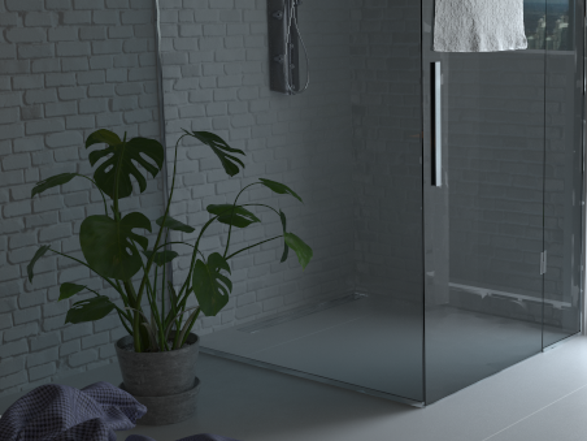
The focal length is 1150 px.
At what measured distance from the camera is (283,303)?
15.3 feet

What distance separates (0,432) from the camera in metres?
2.43

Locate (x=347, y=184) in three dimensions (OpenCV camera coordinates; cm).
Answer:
(20, -14, 432)

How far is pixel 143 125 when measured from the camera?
16.2ft

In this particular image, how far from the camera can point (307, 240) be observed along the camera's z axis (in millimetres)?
4519

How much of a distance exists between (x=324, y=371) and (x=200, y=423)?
0.61m

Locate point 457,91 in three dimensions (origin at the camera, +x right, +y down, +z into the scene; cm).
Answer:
(60, -47, 418)

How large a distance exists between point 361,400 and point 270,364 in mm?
549

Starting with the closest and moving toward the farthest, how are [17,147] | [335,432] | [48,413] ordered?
1. [48,413]
2. [335,432]
3. [17,147]

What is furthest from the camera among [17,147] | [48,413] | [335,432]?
[17,147]

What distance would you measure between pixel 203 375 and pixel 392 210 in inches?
44.3

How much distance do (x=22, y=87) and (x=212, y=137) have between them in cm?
89

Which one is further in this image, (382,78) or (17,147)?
(17,147)

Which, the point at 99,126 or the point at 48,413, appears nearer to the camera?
the point at 48,413

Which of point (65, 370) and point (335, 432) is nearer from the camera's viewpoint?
point (335, 432)

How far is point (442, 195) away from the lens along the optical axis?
417cm

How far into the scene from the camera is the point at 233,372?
4.75 metres

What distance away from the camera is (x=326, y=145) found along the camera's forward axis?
14.3 feet

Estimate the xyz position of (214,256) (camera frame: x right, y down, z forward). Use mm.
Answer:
(-266, 125, 3971)

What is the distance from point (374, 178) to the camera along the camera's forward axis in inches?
166

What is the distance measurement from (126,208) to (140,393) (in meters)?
1.02

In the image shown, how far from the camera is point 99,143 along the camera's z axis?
478 cm

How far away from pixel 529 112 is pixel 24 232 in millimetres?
2044
